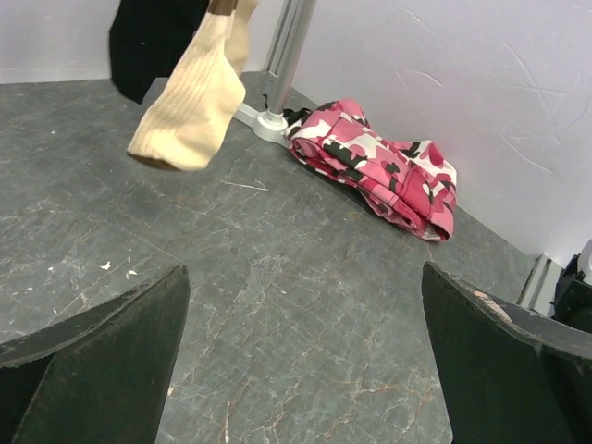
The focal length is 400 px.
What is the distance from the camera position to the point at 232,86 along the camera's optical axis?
13.78 inches

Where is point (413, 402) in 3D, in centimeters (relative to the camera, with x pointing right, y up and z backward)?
(11.9, -18.3, -39.9)

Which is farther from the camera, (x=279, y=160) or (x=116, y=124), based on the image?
(x=279, y=160)

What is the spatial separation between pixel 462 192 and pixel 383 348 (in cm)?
47.0

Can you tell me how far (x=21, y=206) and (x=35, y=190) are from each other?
30 millimetres

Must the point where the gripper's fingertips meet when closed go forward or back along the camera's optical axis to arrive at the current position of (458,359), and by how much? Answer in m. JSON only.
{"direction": "back", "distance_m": 0.040}

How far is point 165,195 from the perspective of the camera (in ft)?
1.649

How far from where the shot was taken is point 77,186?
1.515 ft

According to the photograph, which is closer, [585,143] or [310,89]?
[585,143]

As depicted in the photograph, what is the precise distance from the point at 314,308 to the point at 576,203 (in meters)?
0.544

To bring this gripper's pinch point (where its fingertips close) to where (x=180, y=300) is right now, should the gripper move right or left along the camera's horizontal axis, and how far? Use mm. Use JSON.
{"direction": "left", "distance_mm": 43}

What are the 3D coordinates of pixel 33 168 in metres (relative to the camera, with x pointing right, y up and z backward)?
(-0.297, 0.060, -0.460)

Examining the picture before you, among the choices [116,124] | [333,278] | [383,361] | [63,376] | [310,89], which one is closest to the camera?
[63,376]

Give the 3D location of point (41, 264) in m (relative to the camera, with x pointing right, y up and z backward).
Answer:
(-0.236, -0.039, -0.375)

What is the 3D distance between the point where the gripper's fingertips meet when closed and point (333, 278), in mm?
352

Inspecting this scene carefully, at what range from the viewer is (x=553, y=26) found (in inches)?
24.71

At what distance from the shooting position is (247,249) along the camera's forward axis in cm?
48.2

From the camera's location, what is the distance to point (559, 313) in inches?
17.20

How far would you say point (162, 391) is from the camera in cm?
12.1

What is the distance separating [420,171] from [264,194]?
298 millimetres

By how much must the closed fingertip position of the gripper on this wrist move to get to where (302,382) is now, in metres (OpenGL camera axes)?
(0.004, -0.132, -0.226)

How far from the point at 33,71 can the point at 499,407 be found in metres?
0.720

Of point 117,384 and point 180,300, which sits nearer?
point 117,384

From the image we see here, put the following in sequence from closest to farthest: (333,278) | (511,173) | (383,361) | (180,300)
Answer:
(180,300)
(383,361)
(333,278)
(511,173)

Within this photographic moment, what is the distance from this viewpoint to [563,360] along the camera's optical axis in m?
0.065

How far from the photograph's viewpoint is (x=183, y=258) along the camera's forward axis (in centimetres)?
43.8

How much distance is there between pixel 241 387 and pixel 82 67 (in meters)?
0.575
